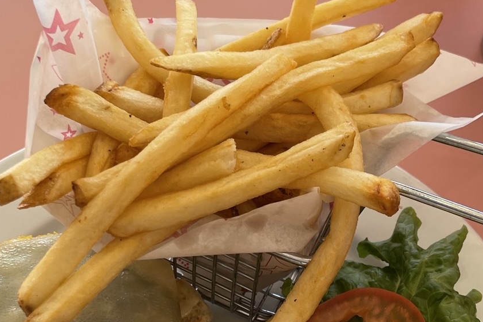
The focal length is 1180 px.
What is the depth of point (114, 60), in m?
0.45
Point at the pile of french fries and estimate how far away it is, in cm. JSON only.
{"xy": [219, 144], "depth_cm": 38.7}
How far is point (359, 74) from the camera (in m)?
0.41
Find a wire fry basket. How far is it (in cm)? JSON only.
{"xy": [273, 268], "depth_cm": 43.0}
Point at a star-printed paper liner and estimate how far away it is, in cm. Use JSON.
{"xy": [109, 59], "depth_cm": 44.8}
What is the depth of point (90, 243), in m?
0.38
